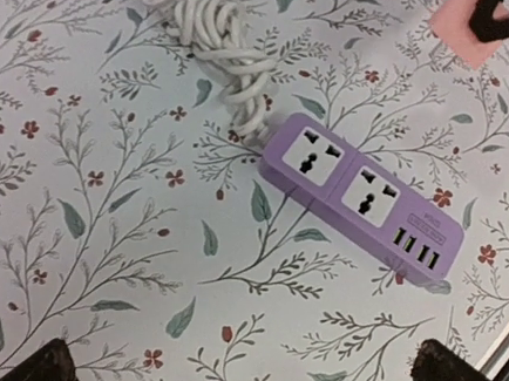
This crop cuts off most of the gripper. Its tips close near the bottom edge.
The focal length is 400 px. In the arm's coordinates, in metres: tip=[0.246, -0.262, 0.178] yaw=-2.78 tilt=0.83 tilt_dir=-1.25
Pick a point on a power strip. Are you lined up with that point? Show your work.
Power strip: at (307, 163)
Spot straight below the gripper: (230, 339)
Gap right in the image ≈ 0.050 m
Gap up in the image ≈ 0.119 m
Image right, in the arm's axes = (cos(yaw), sin(yaw)) = (cos(-2.78), sin(-2.78)) = (-0.935, -0.354)
Image up, in the arm's axes = (-sin(yaw), cos(yaw)) = (0.354, -0.935)
Move = gap right * image right + gap up * image up = 0.050 * (-0.935, -0.354) + 0.119 * (0.354, -0.935) = (-0.005, -0.129) m
Target = tip + move = (0.246, -0.262) + (-0.005, -0.129) = (0.241, -0.391) m
Length of the move = sqrt((-0.005)^2 + (-0.129)^2) = 0.129 m
Lined up (within 0.02 m)? 0.129 >= 0.02, so no
